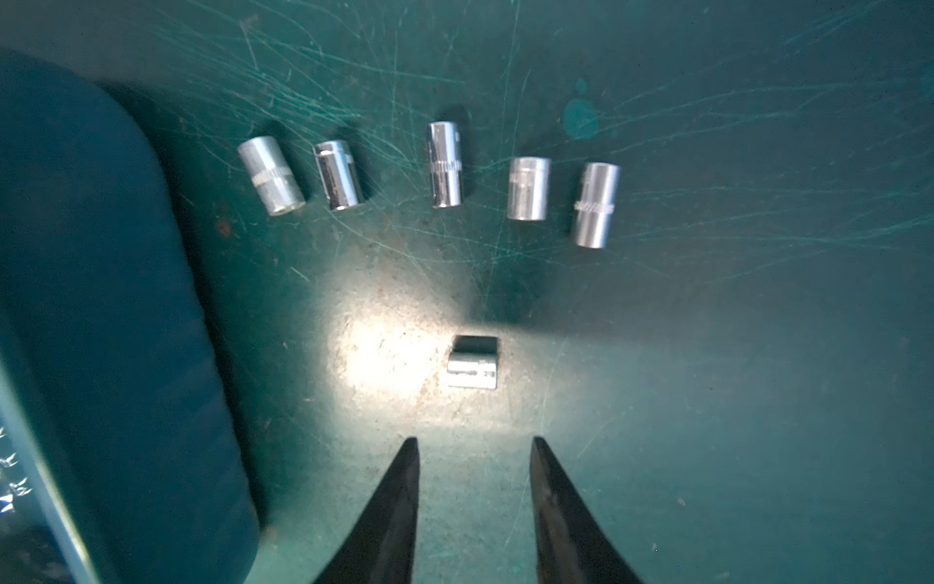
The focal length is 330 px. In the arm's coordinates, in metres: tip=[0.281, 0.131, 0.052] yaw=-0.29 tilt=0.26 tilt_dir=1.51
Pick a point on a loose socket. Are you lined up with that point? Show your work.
Loose socket: at (474, 371)
Where the gripper would land: (473, 390)
Offset right in the picture: about 0.001 m
Offset up in the picture: about 0.014 m
Picture right, in the arm's axes = (cos(yaw), sin(yaw)) = (cos(-0.29), sin(-0.29)) = (0.958, -0.286)
Picture up, in the arm's axes = (-sin(yaw), cos(yaw)) = (0.286, 0.958)
Move = offset right * picture right + offset up * picture up = 0.001 * (0.958, -0.286) + 0.014 * (0.286, 0.958) = (0.005, 0.013) m
New position = tip + move = (0.281, 0.131) + (0.005, 0.013) = (0.286, 0.144) m
Length of the move = sqrt(0.005^2 + 0.013^2) = 0.014 m
Lined up (within 0.02 m)? 0.014 < 0.02, so yes
